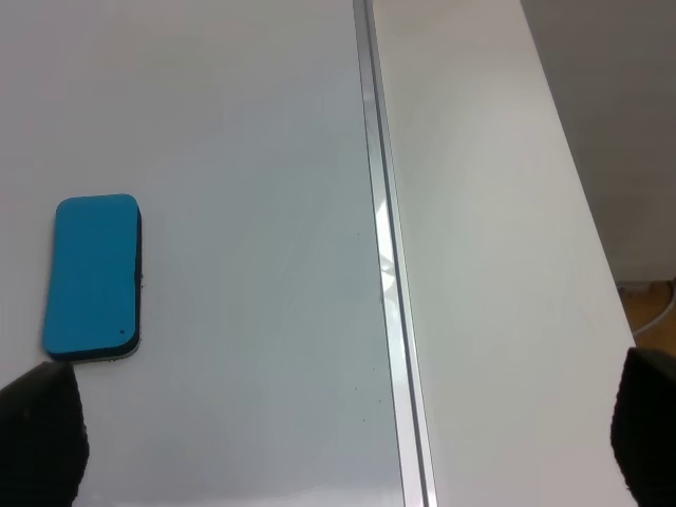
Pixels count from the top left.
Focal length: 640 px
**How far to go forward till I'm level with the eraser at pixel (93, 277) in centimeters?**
30

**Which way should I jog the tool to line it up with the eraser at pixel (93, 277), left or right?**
left

